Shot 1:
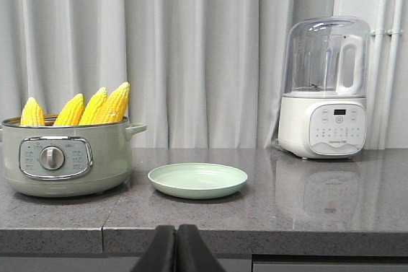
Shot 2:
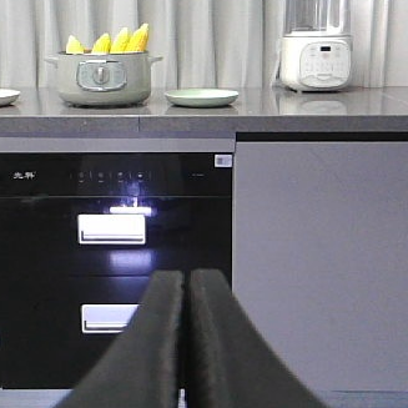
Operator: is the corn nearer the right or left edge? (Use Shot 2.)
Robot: left
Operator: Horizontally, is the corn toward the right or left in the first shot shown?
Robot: left
